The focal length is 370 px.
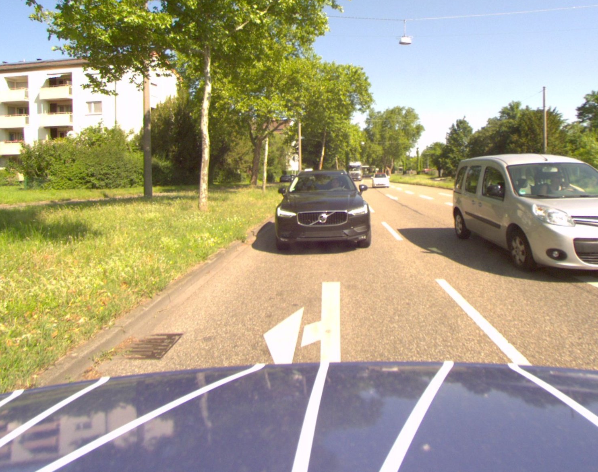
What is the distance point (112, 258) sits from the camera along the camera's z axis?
673 centimetres

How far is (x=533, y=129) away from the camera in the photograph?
42.0 metres

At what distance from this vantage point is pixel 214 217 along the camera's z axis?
12685 millimetres

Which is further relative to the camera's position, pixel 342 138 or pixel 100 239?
pixel 342 138

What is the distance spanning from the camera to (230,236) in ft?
29.5

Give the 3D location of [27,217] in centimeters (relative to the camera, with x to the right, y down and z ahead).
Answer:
(-861, -70, 1246)

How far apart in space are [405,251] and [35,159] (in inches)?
1008

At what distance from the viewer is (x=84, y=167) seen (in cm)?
2692

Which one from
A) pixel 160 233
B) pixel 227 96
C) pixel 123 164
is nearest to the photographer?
pixel 160 233

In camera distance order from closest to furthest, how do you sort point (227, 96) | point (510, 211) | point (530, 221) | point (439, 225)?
point (530, 221) < point (510, 211) < point (439, 225) < point (227, 96)

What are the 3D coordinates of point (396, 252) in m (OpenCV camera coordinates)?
(2.02, 0.32, 7.44)

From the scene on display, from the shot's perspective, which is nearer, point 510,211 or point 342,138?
point 510,211

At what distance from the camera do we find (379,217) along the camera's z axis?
13.0 meters

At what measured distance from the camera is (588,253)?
177 inches

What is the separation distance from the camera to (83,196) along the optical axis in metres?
23.7

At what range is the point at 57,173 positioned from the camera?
25987mm

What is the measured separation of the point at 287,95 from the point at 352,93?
20.9 feet

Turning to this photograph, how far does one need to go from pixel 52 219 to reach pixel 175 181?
26.2 m

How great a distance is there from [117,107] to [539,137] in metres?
46.0

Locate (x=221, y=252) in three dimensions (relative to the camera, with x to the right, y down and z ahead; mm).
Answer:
(-1502, 277, 7561)

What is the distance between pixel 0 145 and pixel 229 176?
23.6 metres

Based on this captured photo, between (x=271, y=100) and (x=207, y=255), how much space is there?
17.4 m

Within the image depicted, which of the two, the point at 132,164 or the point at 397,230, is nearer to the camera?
the point at 397,230
